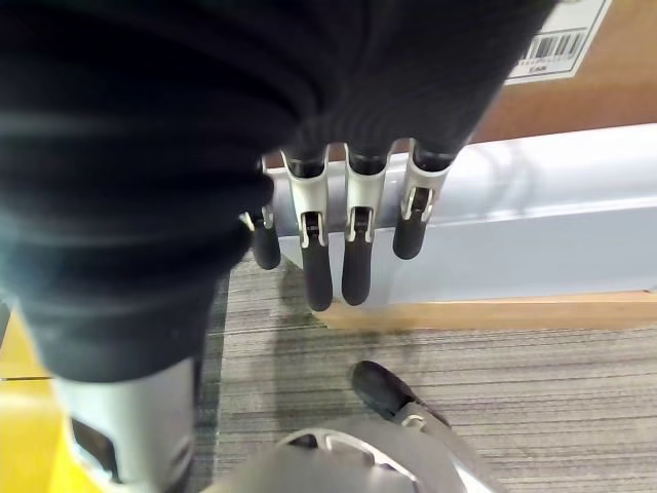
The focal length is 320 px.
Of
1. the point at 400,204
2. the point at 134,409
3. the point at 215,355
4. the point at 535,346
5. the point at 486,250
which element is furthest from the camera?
the point at 215,355

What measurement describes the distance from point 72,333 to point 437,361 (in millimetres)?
590

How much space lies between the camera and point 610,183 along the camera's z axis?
161mm

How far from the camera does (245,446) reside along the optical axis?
59.6 centimetres

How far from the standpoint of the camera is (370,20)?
2.60 inches

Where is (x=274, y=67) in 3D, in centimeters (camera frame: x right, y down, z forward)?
(-0.7, -3.7, 6.2)

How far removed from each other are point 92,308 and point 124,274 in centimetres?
1.0

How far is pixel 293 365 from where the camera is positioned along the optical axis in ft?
2.04

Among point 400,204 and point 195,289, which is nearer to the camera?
point 195,289

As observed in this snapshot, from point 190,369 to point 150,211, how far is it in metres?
0.07

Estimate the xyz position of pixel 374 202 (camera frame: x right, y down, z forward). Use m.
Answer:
(0.024, -0.023, 0.126)

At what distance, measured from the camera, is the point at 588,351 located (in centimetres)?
52.3

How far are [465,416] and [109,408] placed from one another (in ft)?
1.88

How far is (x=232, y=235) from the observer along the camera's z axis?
0.08m

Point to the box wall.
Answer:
[534,236]

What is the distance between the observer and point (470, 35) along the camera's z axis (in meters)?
0.07

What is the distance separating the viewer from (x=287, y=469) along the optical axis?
0.12 meters

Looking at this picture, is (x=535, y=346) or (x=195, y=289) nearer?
(x=195, y=289)
